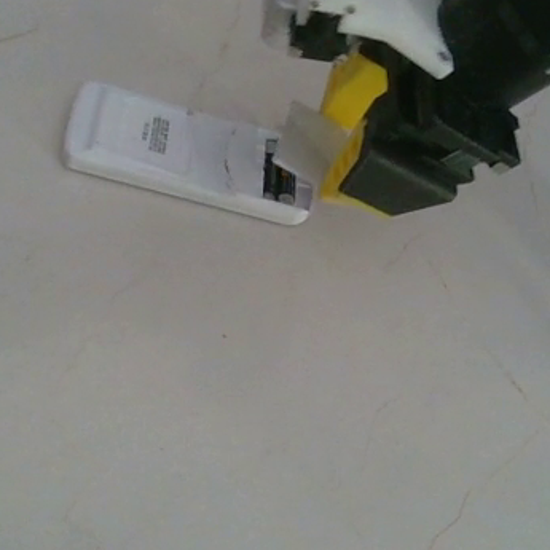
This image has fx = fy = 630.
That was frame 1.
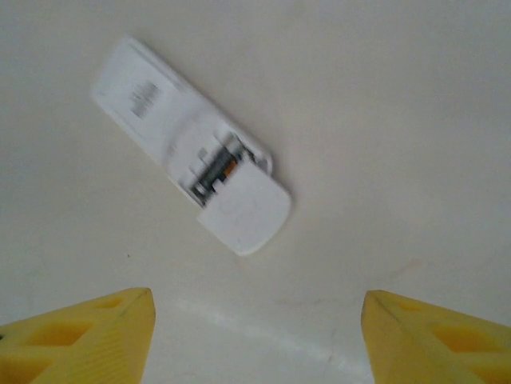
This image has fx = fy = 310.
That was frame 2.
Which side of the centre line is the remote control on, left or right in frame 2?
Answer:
Left
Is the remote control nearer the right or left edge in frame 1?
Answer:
Left
